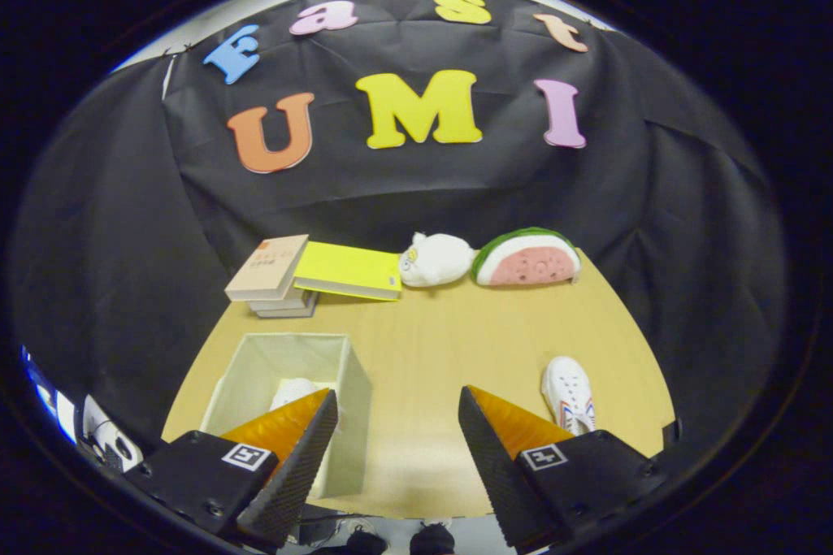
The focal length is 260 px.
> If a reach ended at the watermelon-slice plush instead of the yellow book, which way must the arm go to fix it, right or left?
left
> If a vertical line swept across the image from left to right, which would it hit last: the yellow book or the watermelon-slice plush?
the watermelon-slice plush
